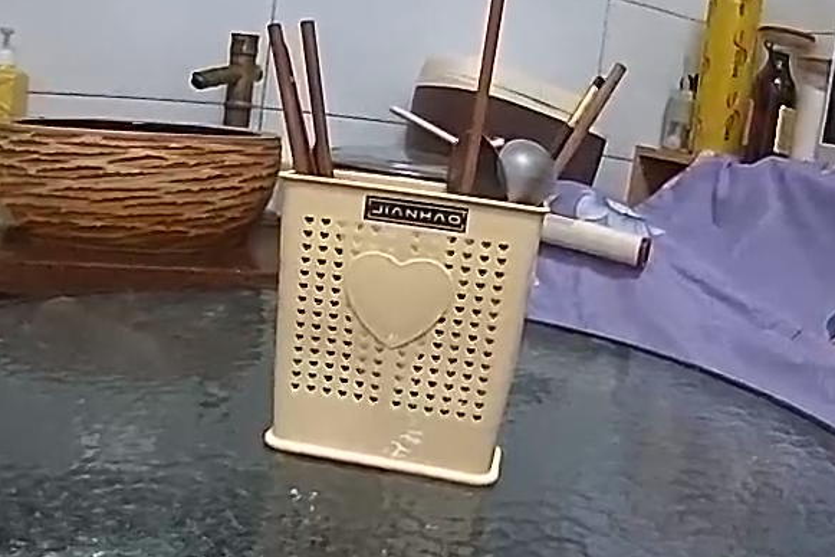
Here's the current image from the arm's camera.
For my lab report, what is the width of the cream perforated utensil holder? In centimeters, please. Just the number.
13.0
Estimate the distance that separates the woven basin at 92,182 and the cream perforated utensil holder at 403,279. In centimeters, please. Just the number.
61.6
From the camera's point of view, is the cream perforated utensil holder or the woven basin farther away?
woven basin
